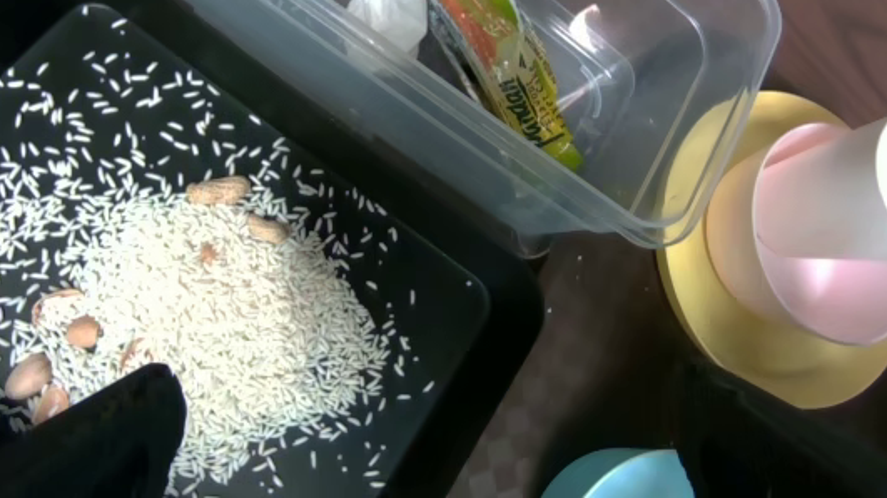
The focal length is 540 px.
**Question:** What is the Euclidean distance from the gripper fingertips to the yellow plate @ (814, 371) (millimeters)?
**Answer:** about 325 millimeters

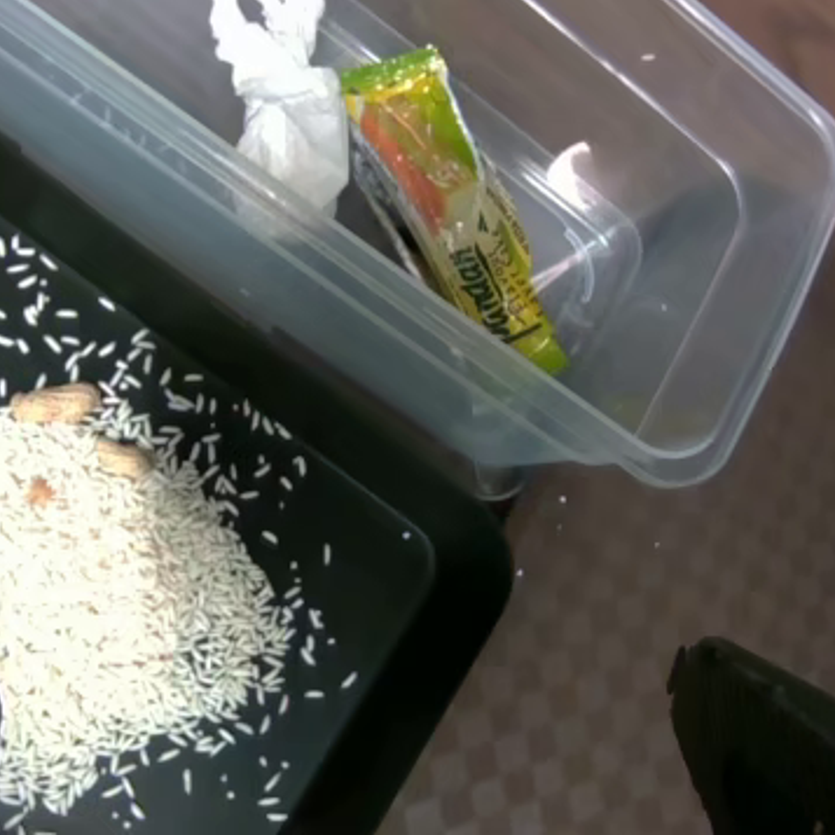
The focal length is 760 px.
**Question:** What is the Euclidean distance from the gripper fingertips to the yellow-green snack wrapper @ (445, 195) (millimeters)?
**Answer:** about 219 millimeters

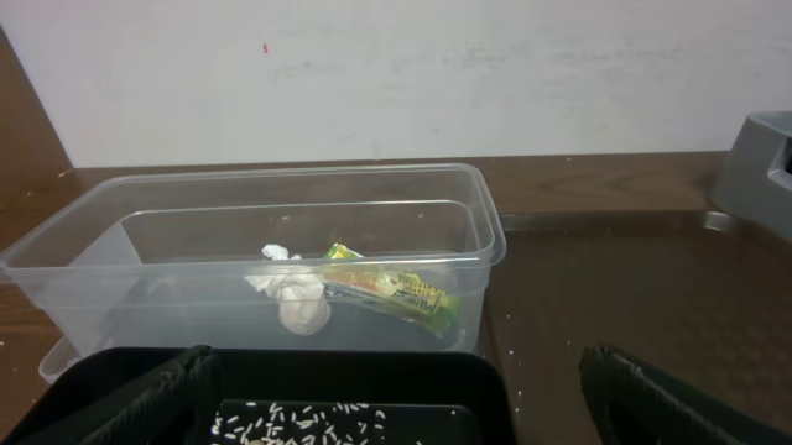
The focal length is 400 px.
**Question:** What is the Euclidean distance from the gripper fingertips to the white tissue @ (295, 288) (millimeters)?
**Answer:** about 158 millimeters

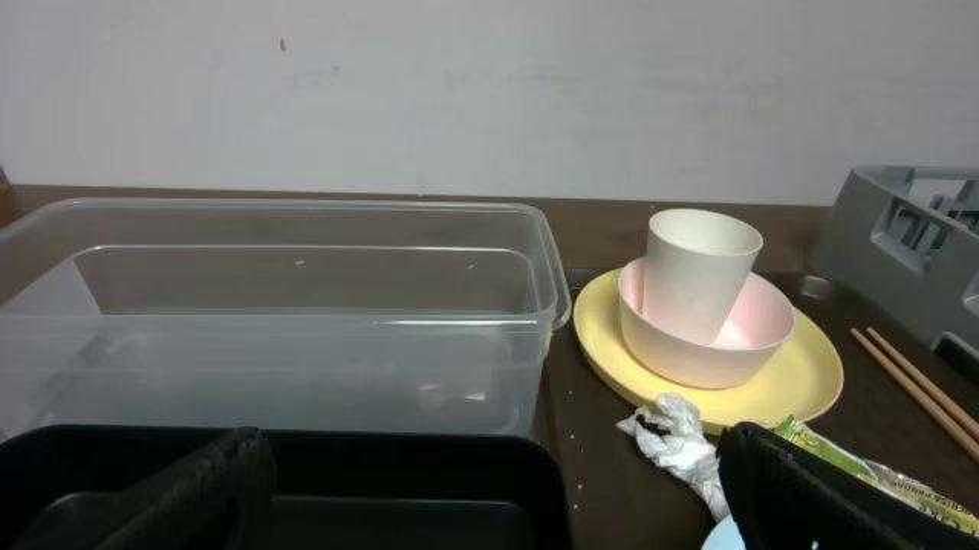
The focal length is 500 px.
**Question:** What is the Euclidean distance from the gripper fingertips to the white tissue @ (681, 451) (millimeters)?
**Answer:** about 212 millimeters

